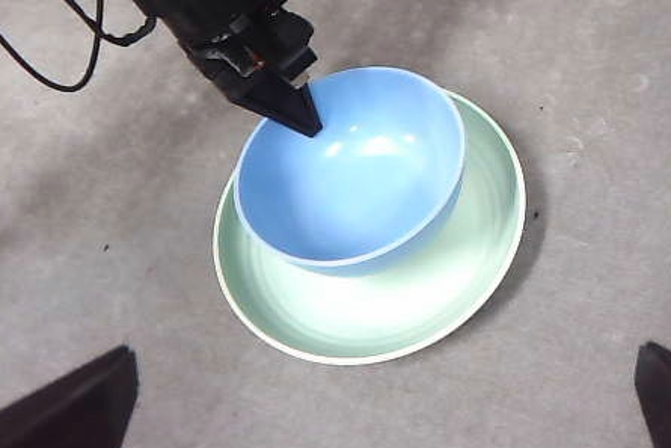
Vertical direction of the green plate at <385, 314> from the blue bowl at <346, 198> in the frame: down
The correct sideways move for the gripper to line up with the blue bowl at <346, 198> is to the left.
